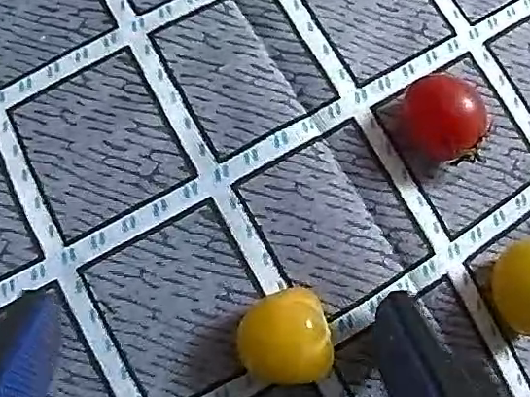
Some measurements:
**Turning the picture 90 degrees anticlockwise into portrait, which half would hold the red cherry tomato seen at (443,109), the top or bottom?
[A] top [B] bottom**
A

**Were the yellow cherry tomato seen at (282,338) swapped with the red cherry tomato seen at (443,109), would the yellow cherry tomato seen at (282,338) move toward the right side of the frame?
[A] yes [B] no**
A

